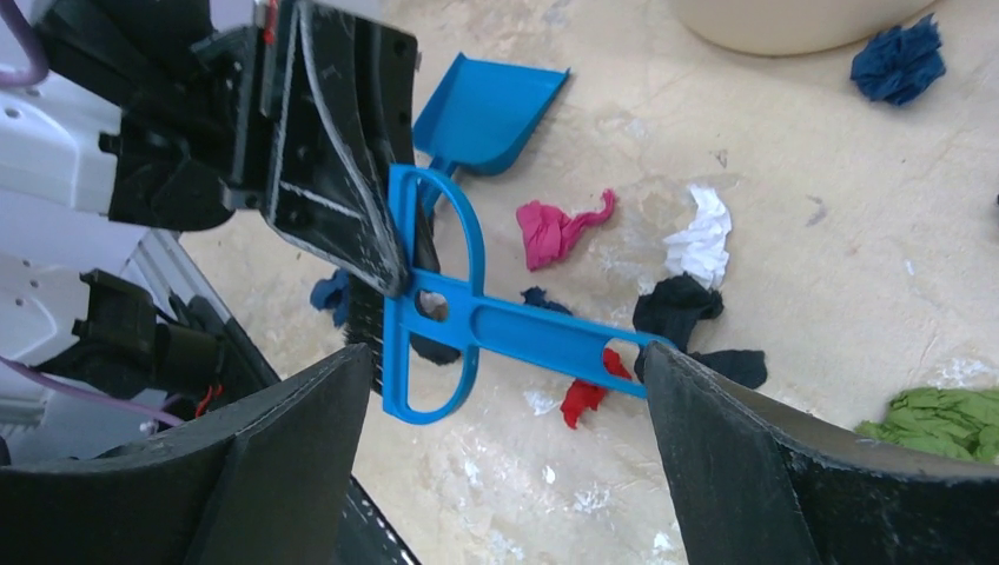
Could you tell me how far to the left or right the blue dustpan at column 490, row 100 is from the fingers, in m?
0.014 m left
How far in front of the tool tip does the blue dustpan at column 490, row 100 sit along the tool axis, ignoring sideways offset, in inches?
14.0 in
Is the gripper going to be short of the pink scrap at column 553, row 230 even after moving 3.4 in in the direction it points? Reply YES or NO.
YES
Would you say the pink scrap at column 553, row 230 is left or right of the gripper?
right
